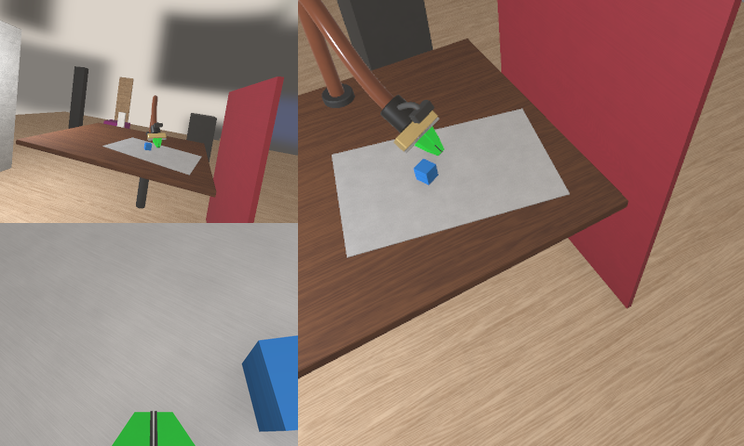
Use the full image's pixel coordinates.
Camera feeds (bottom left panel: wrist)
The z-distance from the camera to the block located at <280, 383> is 98 millimetres.
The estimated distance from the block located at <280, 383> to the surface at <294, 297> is 85 millimetres.
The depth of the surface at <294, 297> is 155 millimetres.
